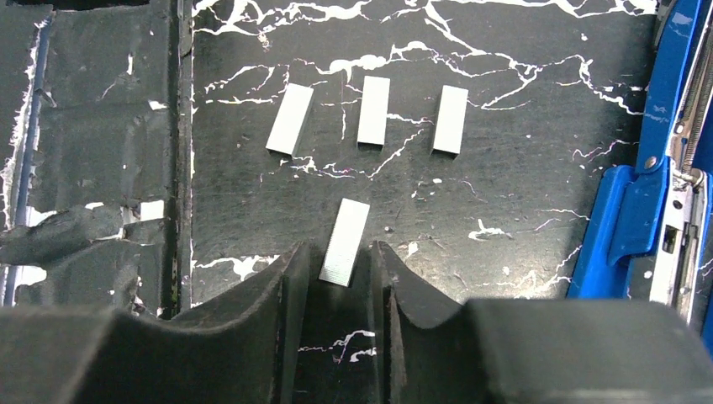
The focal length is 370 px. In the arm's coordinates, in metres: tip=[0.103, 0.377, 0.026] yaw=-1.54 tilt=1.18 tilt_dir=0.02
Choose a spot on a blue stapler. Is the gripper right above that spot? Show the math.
Blue stapler: pixel (645, 237)
Spot straight below the gripper: (338, 252)
Offset right in the image ≈ 0.119 m
Offset up in the image ≈ 0.000 m
Image right, in the arm's axes = (cos(yaw), sin(yaw)) = (cos(-1.54), sin(-1.54)) = (0.031, -1.000)
Image up, in the arm's axes = (-sin(yaw), cos(yaw)) = (1.000, 0.031)
Move = offset right × image right + offset up × image up = 0.119 × (0.031, -1.000) + 0.000 × (1.000, 0.031) = (0.004, -0.119) m
Target = tip + move = (0.103, 0.377) + (0.004, -0.119) = (0.107, 0.258) m
Distance to move = √(0.004² + (-0.119)²) = 0.119 m
Lined up (within 0.02 m)? 0.119 ≥ 0.02, so no
